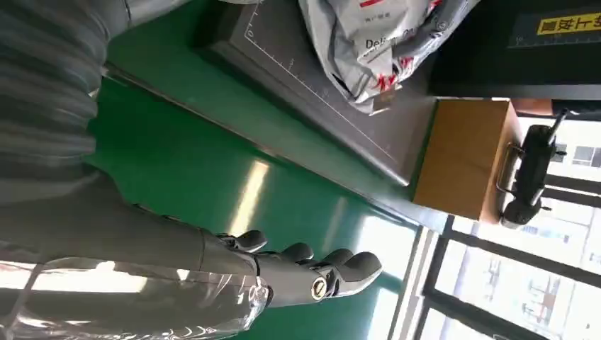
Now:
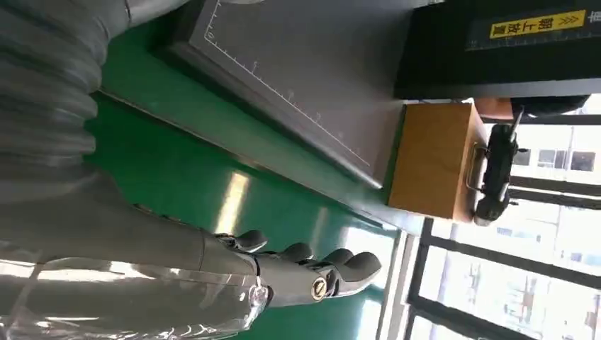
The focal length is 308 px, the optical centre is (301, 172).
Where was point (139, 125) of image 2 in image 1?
[178, 119]
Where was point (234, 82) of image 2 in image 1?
[271, 80]
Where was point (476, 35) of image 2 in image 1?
[522, 31]
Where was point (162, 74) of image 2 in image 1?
[201, 70]
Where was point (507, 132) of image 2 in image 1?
[546, 133]
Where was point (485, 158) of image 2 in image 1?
[518, 158]
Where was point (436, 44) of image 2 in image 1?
[476, 40]
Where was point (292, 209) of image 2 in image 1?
[317, 202]
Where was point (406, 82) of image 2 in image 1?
[442, 79]
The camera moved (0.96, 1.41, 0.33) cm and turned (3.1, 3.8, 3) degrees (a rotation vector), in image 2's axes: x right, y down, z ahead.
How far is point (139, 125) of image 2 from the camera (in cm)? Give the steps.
In image 1: (178, 119)
Lens distortion: small
Without the rotation = (178, 119) rotated by (-3.1, -3.8, -3) degrees = (152, 142)
Disparity in y = 142 - 125 = 17 px
Pixels from centre = 142 - 172 = -30 px
Depth = (focal length * move down - pixels from centre * move ahead) / disparity = (308 * 1.41 - (-30) * 0.33) / 17 = (434.28 - (-9.9)) / 17 = 444.18 / 17 = 26.1 cm
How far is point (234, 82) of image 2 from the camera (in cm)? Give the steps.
In image 1: (271, 80)
Lens distortion: small
Without the rotation = (271, 80) rotated by (-3.1, -3.8, -3) degrees = (246, 99)
Disparity in y = 99 - 82 = 17 px
Pixels from centre = 99 - 172 = -73 px
Depth = (focal length * move down - pixels from centre * move ahead) / disparity = (308 * 1.41 - (-73) * 0.33) / 17 = (434.28 - (-24.09)) / 17 = 458.37 / 17 = 27.0 cm
